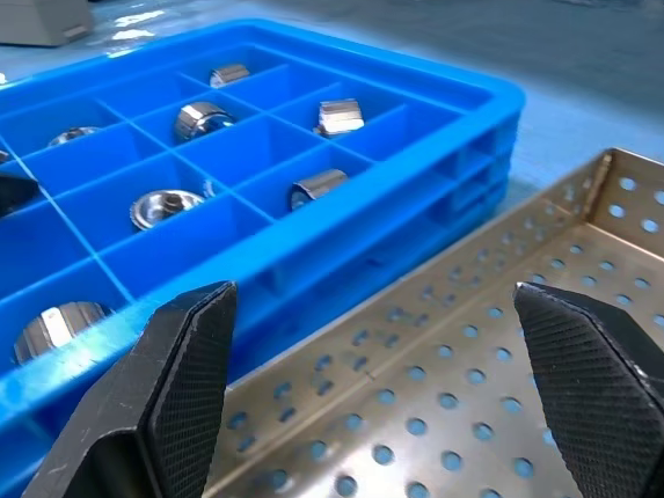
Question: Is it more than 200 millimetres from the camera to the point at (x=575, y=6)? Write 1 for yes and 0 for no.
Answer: 1

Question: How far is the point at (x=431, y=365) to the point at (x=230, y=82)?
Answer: about 225 millimetres

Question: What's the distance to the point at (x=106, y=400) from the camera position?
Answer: about 60 millimetres

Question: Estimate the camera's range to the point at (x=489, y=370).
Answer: about 163 millimetres

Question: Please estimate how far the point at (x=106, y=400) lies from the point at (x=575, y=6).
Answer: about 611 millimetres

